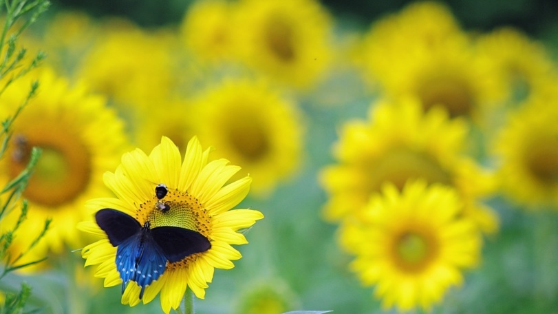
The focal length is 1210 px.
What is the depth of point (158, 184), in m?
0.92
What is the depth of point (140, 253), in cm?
87.5
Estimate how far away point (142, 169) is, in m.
0.92
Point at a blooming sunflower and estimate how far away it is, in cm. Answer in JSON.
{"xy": [185, 211], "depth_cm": 92.0}
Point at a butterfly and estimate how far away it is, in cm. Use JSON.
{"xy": [147, 246], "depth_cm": 87.7}
